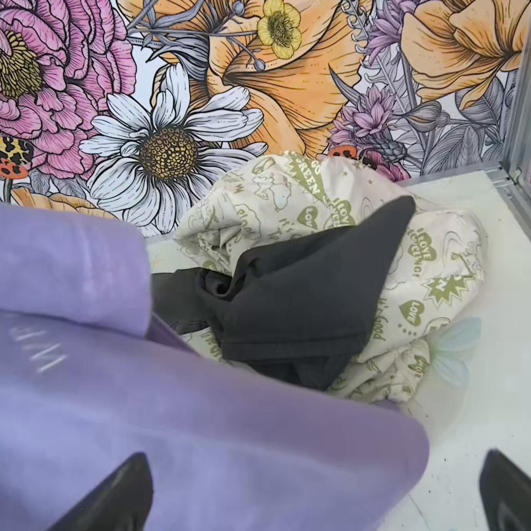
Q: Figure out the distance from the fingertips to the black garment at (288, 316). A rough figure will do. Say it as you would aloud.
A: twenty-five centimetres
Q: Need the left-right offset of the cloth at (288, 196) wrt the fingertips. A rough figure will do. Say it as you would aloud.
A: two centimetres left
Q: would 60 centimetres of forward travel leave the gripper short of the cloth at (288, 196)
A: nope
